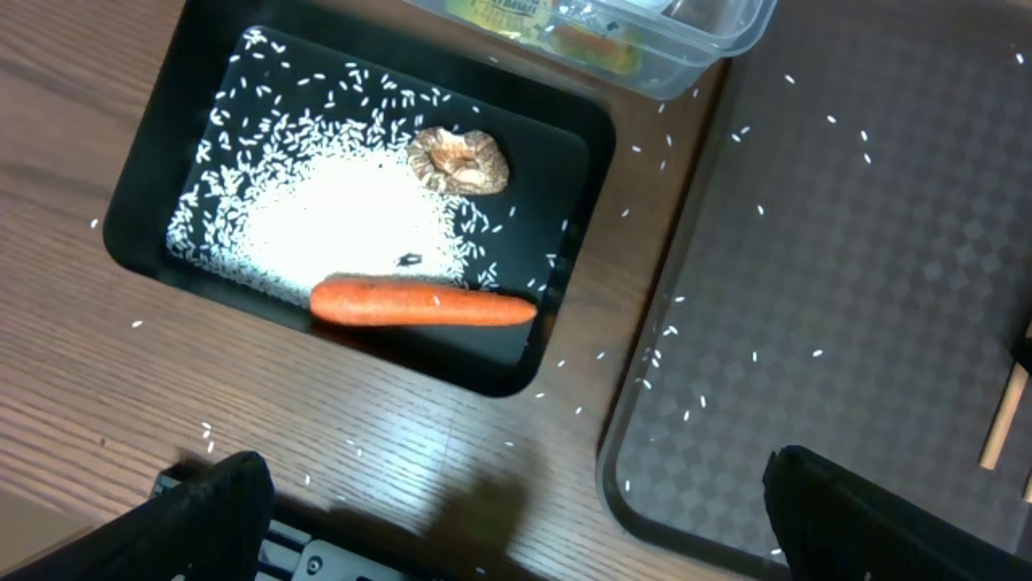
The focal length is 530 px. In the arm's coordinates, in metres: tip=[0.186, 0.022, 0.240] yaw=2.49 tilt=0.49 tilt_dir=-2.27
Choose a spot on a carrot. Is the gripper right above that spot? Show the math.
Carrot: at (423, 304)
Spot straight below the gripper: (507, 357)
Error right in the image ≈ -0.052 m
Error up in the image ≈ 0.034 m
Image right, in the arm's axes = (cos(yaw), sin(yaw)) = (cos(2.49), sin(2.49)) = (-0.795, 0.606)
Image up, in the arm's axes = (-sin(yaw), cos(yaw)) = (-0.606, -0.795)
Move = error right × image right + error up × image up = -0.052 × (-0.795, 0.606) + 0.034 × (-0.606, -0.795) = (0.021, -0.059) m
Goal = tip + move = (0.186, 0.022) + (0.021, -0.059) = (0.207, -0.037) m
Distance to move = √(0.021² + (-0.059)²) = 0.063 m
Lined up (within 0.02 m)? 0.063 ≥ 0.02, so no
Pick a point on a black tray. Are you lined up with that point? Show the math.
Black tray: at (178, 120)
Spot straight below the gripper: (507, 357)
Error right in the image ≈ -0.215 m
Error up in the image ≈ 0.150 m
Image right, in the arm's axes = (cos(yaw), sin(yaw)) = (cos(2.49), sin(2.49)) = (-0.795, 0.606)
Image up, in the arm's axes = (-sin(yaw), cos(yaw)) = (-0.606, -0.795)
Move = error right × image right + error up × image up = -0.215 × (-0.795, 0.606) + 0.150 × (-0.606, -0.795) = (0.080, -0.250) m
Goal = tip + move = (0.186, 0.022) + (0.080, -0.250) = (0.266, -0.228) m
Distance to move = √(0.080² + (-0.250)²) = 0.262 m
Lined up (within 0.02 m)? 0.262 ≥ 0.02, so no
